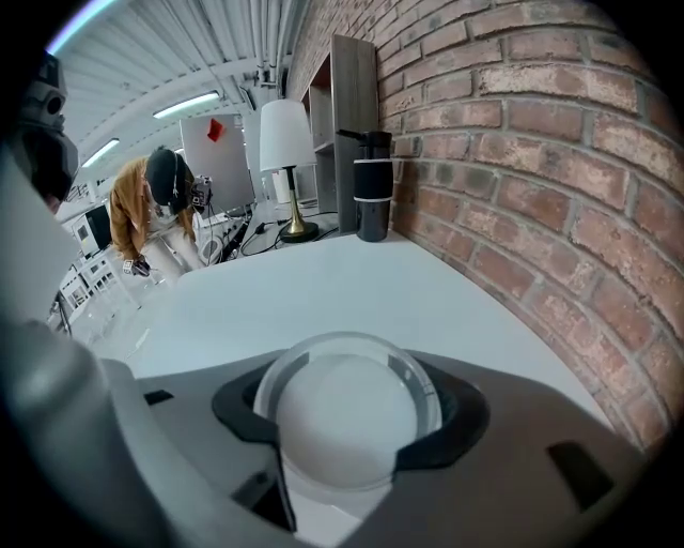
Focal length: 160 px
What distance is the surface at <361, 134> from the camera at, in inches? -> 10.7 in
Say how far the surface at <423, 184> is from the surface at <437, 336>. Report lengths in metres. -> 0.314 m
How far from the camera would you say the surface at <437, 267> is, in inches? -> 12.1 in
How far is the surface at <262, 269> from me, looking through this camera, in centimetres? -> 32.3 cm
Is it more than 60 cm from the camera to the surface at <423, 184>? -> Nope
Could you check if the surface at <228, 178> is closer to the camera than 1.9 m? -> Yep
